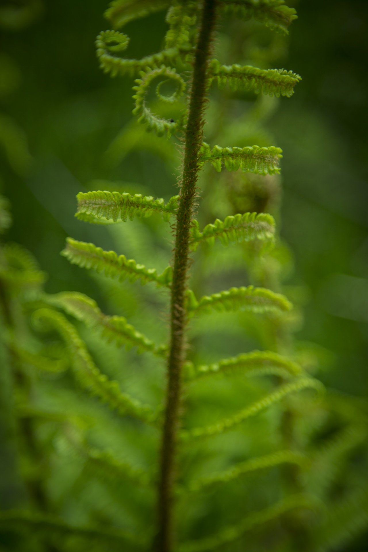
From where this photo was taken, how far away is the point at column 268, row 157? Answer: 14.9 cm
Less than 40 cm between the lens and the fern leaflet at column 255, row 408? Answer: yep
Give the depth of the green foliage at column 112, row 263 relative to the camera. Answer: 17.0 cm
Could you work out the distance between the fern leaflet at column 255, row 408 and the green foliage at column 112, row 263? Answer: 8.4 cm
Please tell me the depth of the point at column 170, row 276 as seen from the camera. Answer: 16.8 cm
What is the direct line distance between the point at column 111, row 40 and the point at column 268, row 157? Answer: 6.8 cm
I want to know how far the point at column 179, row 255 is from the camera. Answer: 15.7 cm
How much distance separates the camera from the point at column 111, row 40? Answer: 15.6 cm
